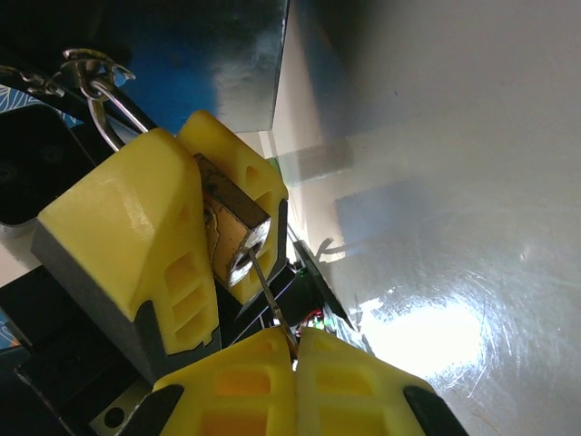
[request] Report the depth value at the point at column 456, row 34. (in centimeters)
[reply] 8.5 centimeters
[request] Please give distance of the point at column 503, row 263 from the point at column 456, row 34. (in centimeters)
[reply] 5.9 centimeters
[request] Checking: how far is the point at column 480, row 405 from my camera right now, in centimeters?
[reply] 12.8 centimeters
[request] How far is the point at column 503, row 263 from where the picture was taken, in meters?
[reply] 0.093 meters
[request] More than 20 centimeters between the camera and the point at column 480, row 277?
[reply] no
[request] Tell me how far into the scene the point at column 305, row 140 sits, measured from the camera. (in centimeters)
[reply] 28.6 centimeters
